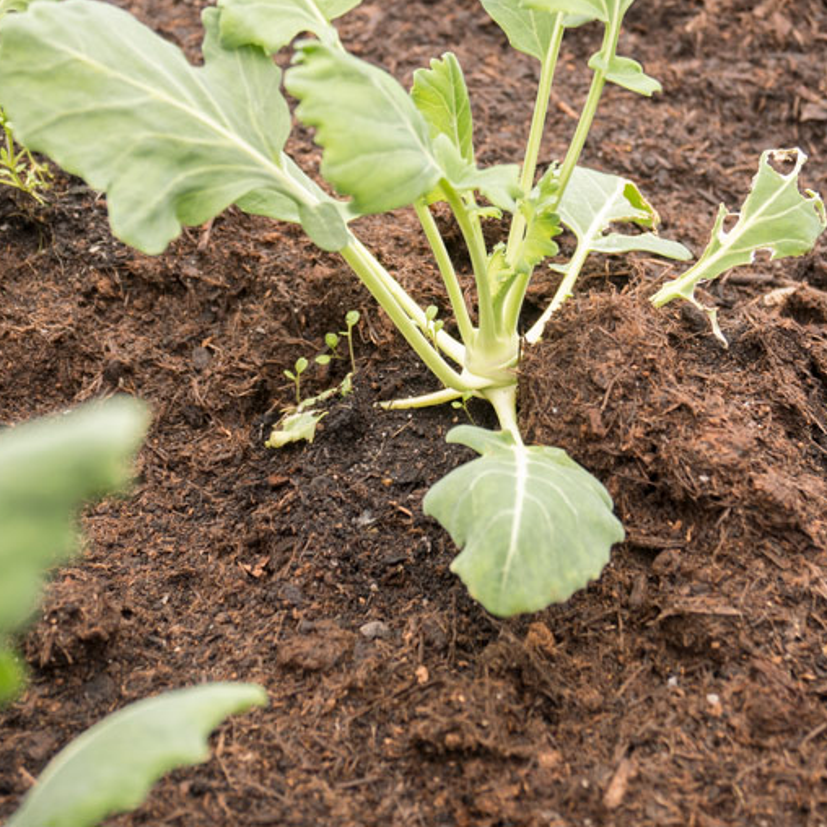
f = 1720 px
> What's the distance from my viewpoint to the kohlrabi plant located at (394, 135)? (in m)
0.490 meters
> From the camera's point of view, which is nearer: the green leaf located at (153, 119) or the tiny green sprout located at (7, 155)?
The green leaf
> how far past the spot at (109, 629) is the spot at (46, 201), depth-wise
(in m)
0.146 meters
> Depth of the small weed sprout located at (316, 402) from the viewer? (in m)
0.612 meters
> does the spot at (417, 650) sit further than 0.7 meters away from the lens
No
